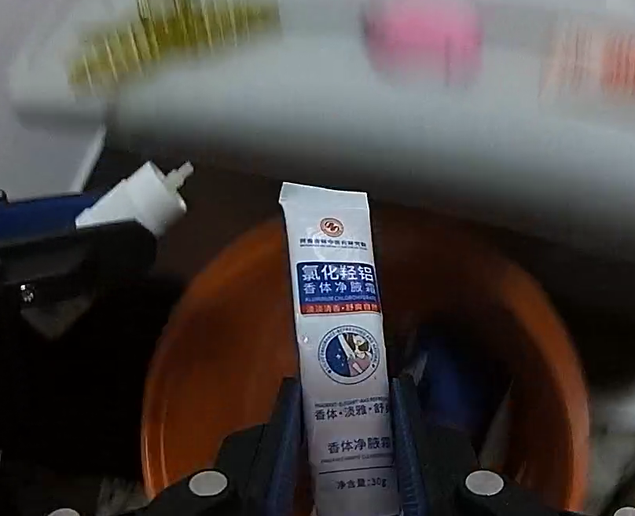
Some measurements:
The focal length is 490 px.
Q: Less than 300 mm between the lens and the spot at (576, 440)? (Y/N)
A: Y
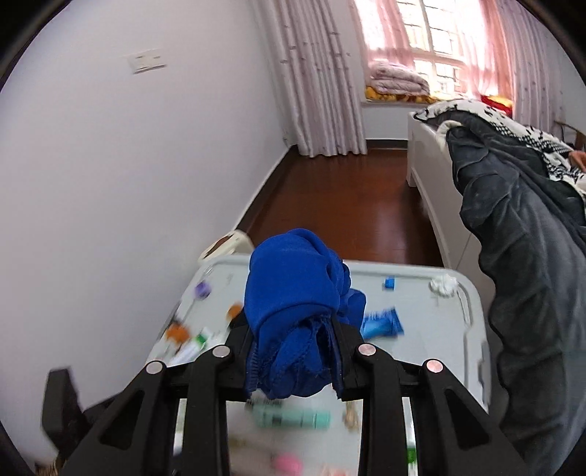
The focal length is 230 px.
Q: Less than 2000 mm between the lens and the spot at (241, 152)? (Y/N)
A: Y
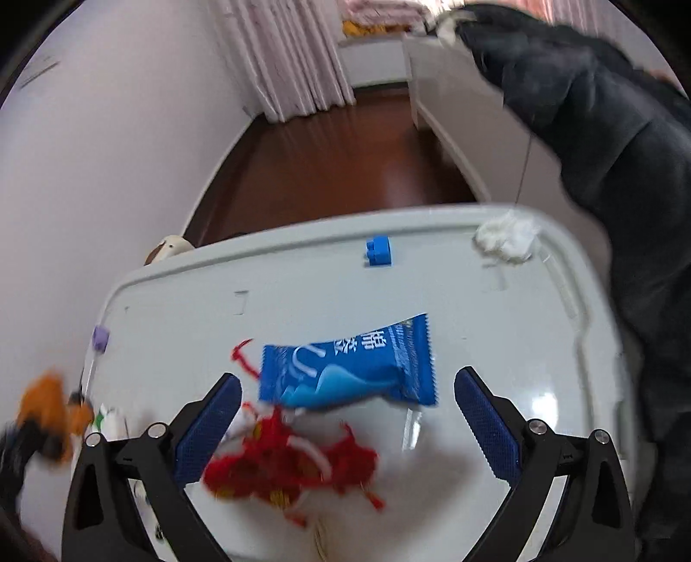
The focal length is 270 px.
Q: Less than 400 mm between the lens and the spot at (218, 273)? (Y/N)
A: Y
